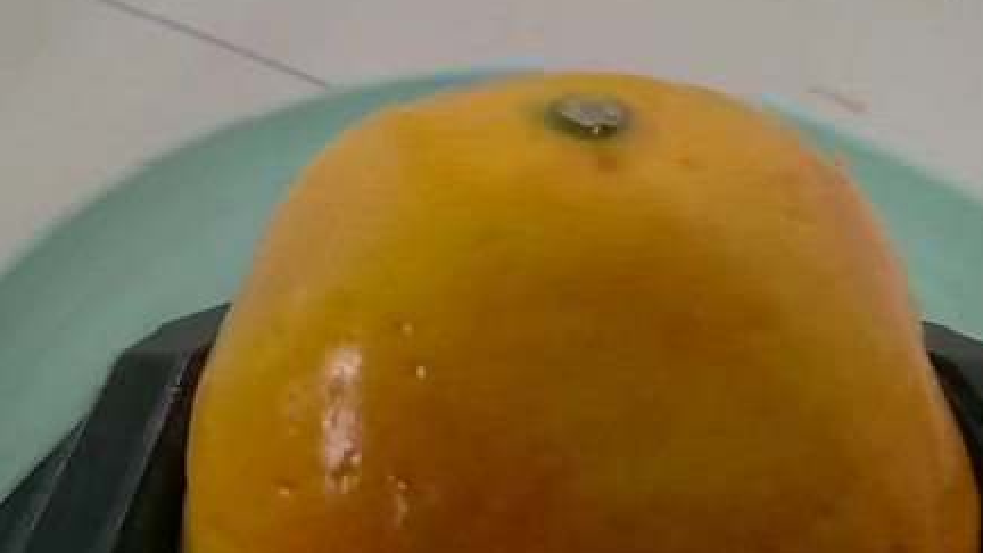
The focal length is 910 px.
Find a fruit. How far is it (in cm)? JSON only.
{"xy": [583, 508], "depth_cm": 5.6}
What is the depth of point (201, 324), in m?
0.081
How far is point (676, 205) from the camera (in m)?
0.063
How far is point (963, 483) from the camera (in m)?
0.064
